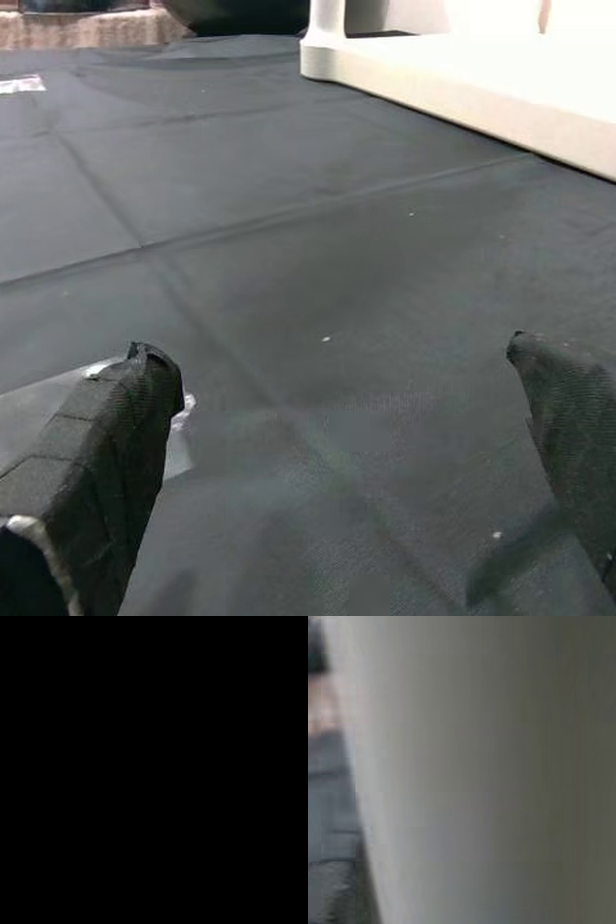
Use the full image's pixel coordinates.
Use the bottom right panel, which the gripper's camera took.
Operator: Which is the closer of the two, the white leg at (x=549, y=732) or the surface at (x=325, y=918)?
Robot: The closer one is the white leg at (x=549, y=732).
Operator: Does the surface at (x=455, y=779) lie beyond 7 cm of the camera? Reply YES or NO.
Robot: NO
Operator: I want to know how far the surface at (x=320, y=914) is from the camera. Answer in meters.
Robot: Its depth is about 0.062 m.
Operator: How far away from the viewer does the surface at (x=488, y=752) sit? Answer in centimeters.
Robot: Around 4.4 cm.
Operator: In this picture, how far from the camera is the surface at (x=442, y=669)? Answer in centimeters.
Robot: The surface at (x=442, y=669) sits about 4.2 cm away.
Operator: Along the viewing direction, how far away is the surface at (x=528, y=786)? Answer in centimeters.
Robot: Looks like 4.5 cm.
